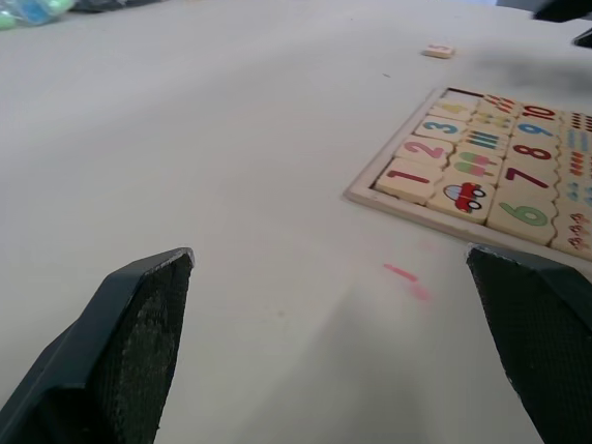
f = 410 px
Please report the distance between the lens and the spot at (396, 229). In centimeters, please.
18.5cm

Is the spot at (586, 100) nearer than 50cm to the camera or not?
Yes

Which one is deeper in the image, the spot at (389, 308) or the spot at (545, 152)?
The spot at (545, 152)

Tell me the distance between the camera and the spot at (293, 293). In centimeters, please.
15.0cm

